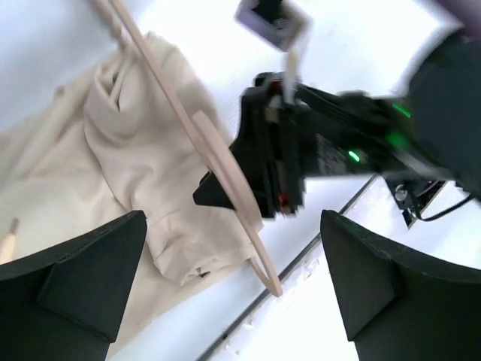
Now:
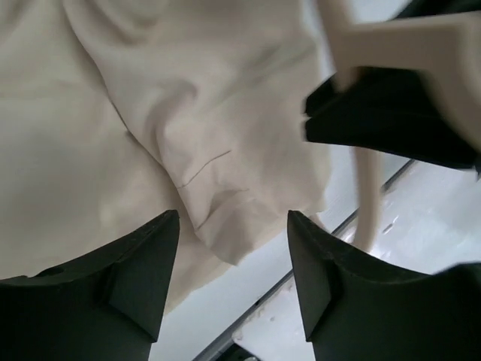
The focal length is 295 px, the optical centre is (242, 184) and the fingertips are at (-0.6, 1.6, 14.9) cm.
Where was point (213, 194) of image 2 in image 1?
[168, 237]
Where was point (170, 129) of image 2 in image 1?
[138, 194]
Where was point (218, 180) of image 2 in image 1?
[171, 227]
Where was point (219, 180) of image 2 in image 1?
[172, 228]
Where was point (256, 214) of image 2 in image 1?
[196, 250]
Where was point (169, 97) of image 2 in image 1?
[139, 176]
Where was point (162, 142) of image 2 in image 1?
[133, 202]
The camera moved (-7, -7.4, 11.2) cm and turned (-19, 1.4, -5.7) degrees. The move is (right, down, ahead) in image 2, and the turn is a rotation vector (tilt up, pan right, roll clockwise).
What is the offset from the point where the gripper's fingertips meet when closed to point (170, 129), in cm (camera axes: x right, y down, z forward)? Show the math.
Match in image 1: (138, 194)
Lens distortion: small
With the camera's turn undone = (138, 194) rotated by (19, -1.4, 5.7) degrees = (129, 82)
Shift in y = 82 - 129 = -47 px
Pixels from centre = 82 - 184 = -102 px
Depth = (focal length × move down - pixels from centre × move ahead) / shift = (295 × (-7.4) - (-102) × 11.2) / (-47) = (-2183 - (-1142.4)) / (-47) = -1040.6 / (-47) = 22.1 cm
Right of the camera = (x - centre x) × depth / focal length = (170 - 242) × 22.1 / 295 = -5.4 cm
Down from the camera = (y - centre y) × depth / focal length = (129 - 184) × 22.1 / 295 = -4.1 cm
From the fingertips = (right, down, depth) - fingertips = (-5.4, -4.1, 22.1) - (-0.6, 1.6, 14.9) = (-4.8, -5.7, 7.2) cm
Between the fingers? no
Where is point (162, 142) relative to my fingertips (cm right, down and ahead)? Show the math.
Match in image 1: (133, 202)
Lens distortion: small
With the camera's turn undone = (133, 202) rotated by (19, -1.4, 5.7) degrees = (124, 90)
Shift in y = 90 - 142 = -52 px
Pixels from centre = 90 - 184 = -94 px
Depth = (focal length × move down - pixels from centre × move ahead) / shift = (295 × (-7.4) - (-94) × 11.2) / (-52) = (-2183 - (-1052.8)) / (-52) = -1130.2 / (-52) = 21.7 cm
Right of the camera = (x - centre x) × depth / focal length = (162 - 242) × 21.7 / 295 = -5.9 cm
Down from the camera = (y - centre y) × depth / focal length = (142 - 184) × 21.7 / 295 = -3.1 cm
From the fingertips = (right, down, depth) - fingertips = (-5.9, -3.1, 21.7) - (-0.6, 1.6, 14.9) = (-5.3, -4.7, 6.8) cm
Between the fingers? no
